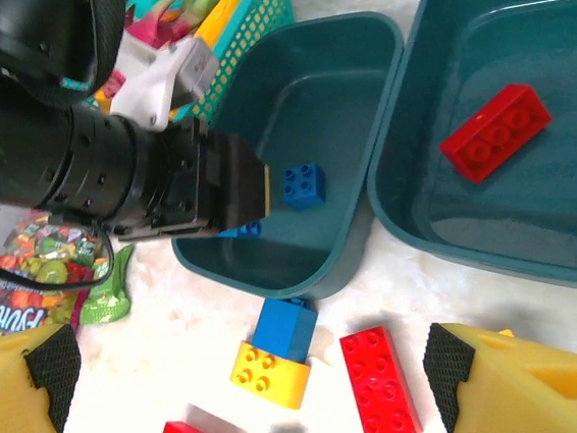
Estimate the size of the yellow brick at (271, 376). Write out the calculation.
True size ~ 5.6 cm
Opposite edges: (235, 363), (304, 389)
Size in the image = sqrt((304 - 235)**2 + (389 - 363)**2) = 74 px
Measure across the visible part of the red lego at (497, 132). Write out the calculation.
True size ~ 3.6 cm
Opposite edges: (479, 111), (514, 152)
Size in the image = sqrt((514 - 479)**2 + (152 - 111)**2) = 54 px
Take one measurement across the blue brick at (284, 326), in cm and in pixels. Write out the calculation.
True size ~ 4.3 cm
Opposite edges: (259, 318), (312, 335)
Size in the image = sqrt((312 - 259)**2 + (335 - 318)**2) = 56 px
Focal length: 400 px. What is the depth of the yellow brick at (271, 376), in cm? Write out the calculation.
Depth = focal length * true size / size in the image = 400 * 5.6 / 74 = 30.3 cm
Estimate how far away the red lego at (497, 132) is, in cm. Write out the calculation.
Depth = focal length * true size / size in the image = 400 * 3.6 / 54 = 26.7 cm
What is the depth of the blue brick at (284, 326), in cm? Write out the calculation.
Depth = focal length * true size / size in the image = 400 * 4.3 / 56 = 30.7 cm
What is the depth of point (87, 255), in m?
0.476
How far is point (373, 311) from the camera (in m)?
0.292
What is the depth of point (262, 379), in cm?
29.2
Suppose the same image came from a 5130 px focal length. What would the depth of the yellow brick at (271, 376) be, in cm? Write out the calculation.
Depth = focal length * true size / size in the image = 5130 * 5.6 / 74 = 388.2 cm
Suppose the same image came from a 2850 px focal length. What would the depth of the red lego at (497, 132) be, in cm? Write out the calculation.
Depth = focal length * true size / size in the image = 2850 * 3.6 / 54 = 190.0 cm
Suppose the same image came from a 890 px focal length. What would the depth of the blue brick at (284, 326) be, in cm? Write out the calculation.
Depth = focal length * true size / size in the image = 890 * 4.3 / 56 = 68.3 cm
